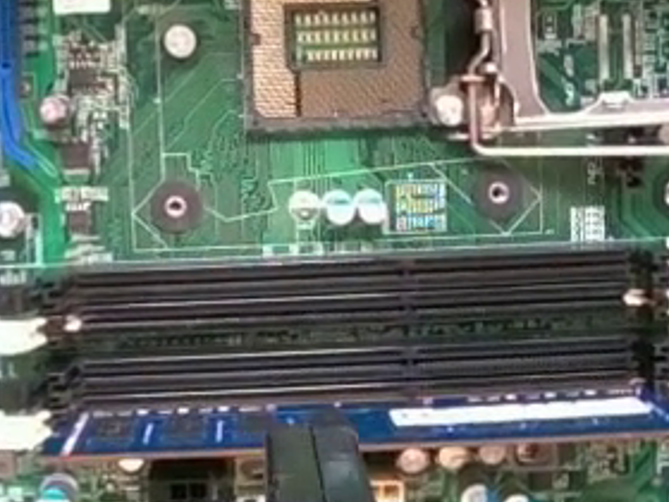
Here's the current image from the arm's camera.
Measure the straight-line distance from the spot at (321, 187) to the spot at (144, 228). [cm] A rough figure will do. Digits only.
4
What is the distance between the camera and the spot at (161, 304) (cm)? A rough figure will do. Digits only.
21
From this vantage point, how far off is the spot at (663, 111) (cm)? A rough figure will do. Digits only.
21
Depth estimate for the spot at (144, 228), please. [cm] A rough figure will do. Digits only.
22
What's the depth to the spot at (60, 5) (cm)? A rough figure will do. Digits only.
21
